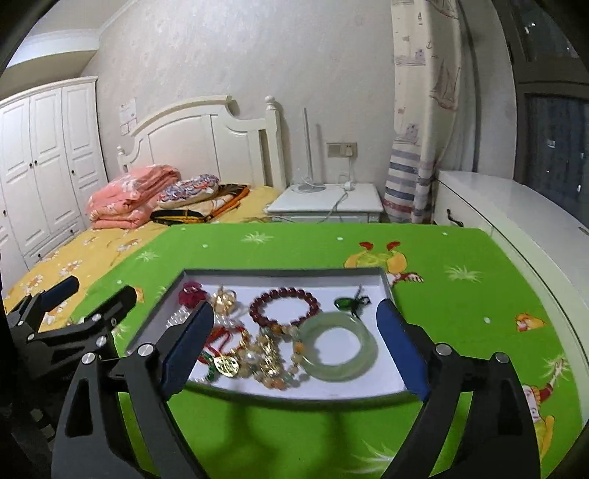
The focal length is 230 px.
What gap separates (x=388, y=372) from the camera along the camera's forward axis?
0.182 m

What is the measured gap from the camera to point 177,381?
6.5 centimetres

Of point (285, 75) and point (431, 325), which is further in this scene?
point (285, 75)

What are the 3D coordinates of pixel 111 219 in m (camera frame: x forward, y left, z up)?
(1.167, 1.263, 0.164)

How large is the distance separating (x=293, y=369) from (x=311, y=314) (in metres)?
0.078

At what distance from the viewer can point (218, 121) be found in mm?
1237

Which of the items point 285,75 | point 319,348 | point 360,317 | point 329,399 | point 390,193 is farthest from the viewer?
point 285,75

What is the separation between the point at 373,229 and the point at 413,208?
469 millimetres

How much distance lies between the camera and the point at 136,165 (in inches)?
60.53

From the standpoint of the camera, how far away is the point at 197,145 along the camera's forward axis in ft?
4.421

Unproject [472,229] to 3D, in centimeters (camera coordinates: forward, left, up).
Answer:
(39.7, -39.6, 3.2)

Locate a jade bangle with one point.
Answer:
[337, 346]

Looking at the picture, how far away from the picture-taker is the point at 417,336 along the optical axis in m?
0.077

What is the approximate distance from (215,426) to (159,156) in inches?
72.59

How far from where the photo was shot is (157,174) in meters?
1.286

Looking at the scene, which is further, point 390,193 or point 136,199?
point 136,199

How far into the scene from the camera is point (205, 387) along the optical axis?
165 millimetres

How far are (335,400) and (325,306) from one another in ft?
0.446
